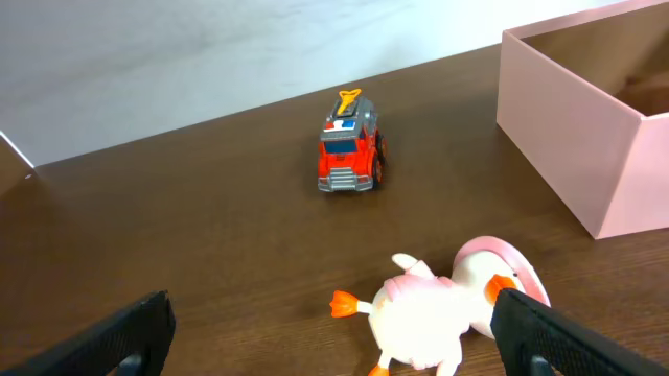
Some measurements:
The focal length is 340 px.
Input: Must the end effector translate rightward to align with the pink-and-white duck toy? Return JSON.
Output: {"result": true}
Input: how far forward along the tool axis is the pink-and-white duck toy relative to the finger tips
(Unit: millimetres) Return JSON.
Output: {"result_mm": 72}
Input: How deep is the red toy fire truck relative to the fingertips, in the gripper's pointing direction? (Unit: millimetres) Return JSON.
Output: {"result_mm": 237}
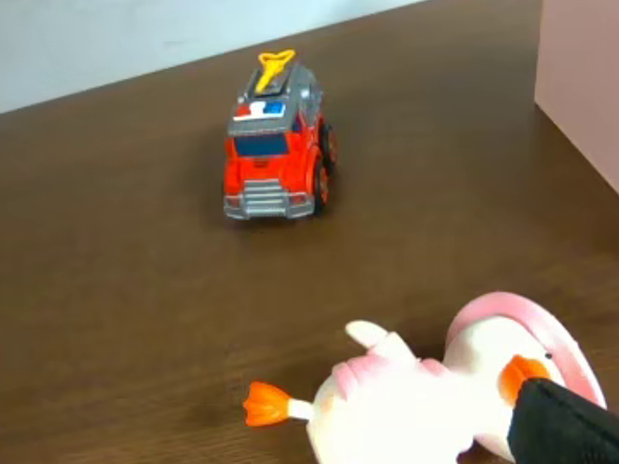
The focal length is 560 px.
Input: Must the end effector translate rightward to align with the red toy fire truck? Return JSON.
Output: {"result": true}
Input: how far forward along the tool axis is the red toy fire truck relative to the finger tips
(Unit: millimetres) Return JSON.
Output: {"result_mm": 234}
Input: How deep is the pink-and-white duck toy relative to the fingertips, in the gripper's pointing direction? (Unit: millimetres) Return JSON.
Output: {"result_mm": 72}
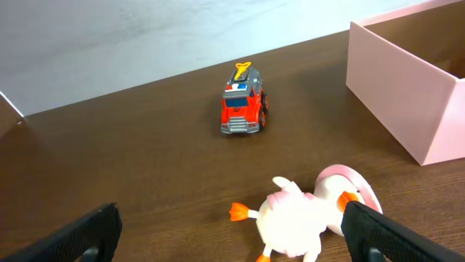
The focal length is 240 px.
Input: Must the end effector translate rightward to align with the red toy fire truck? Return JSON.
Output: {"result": true}
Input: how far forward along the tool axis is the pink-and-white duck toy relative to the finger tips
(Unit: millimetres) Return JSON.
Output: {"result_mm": 72}
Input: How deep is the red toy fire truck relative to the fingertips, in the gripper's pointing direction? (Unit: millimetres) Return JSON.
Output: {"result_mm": 237}
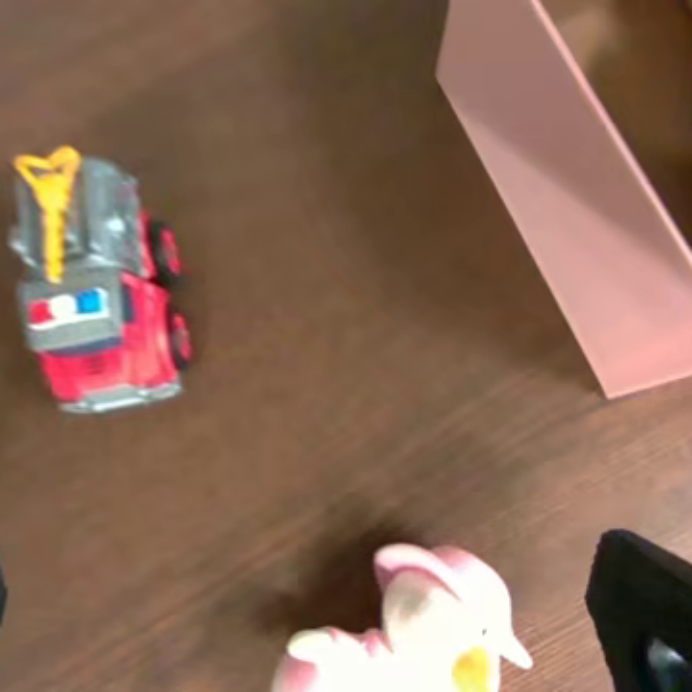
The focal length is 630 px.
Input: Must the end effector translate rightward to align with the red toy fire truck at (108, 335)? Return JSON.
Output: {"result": false}
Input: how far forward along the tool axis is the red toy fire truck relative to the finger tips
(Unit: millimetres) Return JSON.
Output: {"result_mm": 152}
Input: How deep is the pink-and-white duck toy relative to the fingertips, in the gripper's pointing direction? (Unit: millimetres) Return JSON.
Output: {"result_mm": 87}
